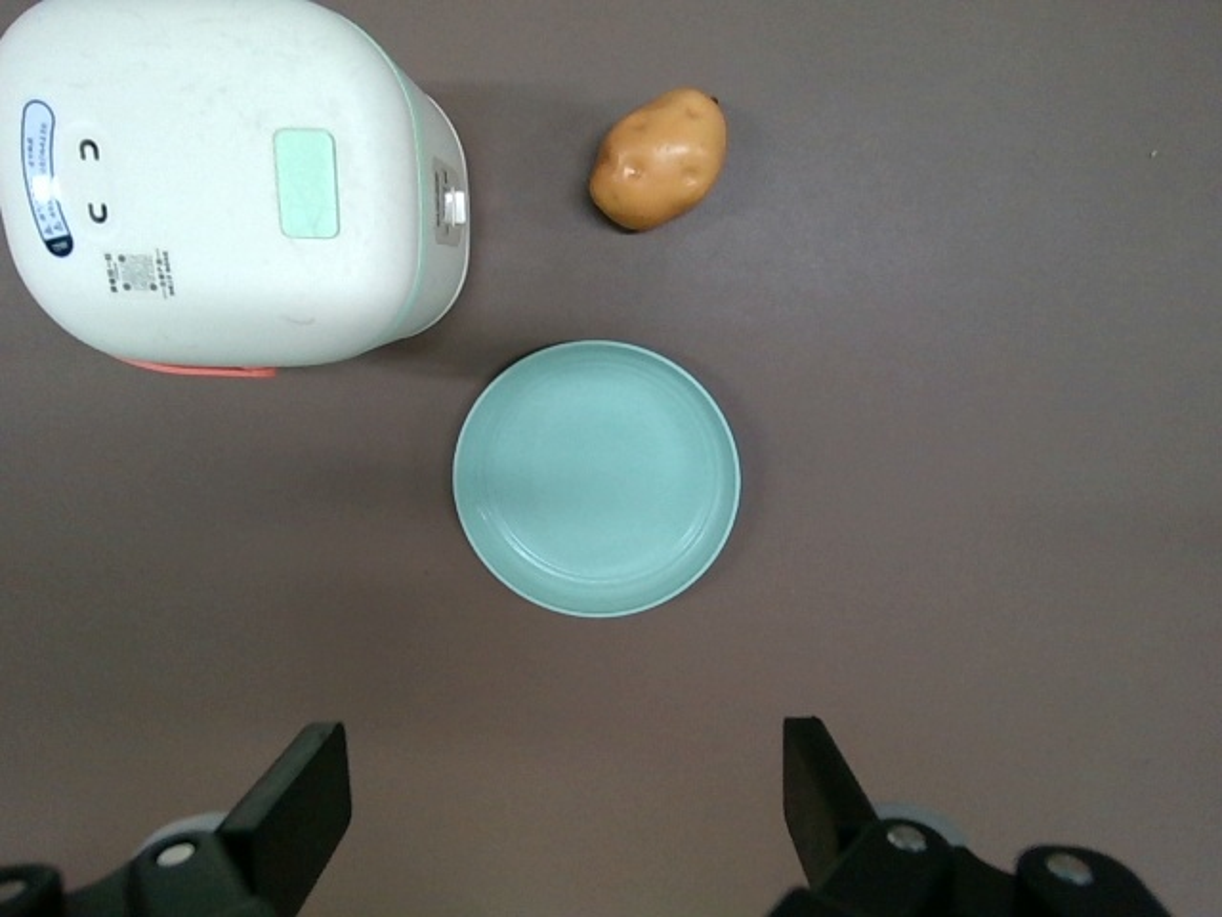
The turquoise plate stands 1.8 centimeters high.
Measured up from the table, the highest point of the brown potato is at 5.6 centimeters.
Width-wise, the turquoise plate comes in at 19.6 centimeters.
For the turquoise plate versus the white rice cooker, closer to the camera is the white rice cooker.
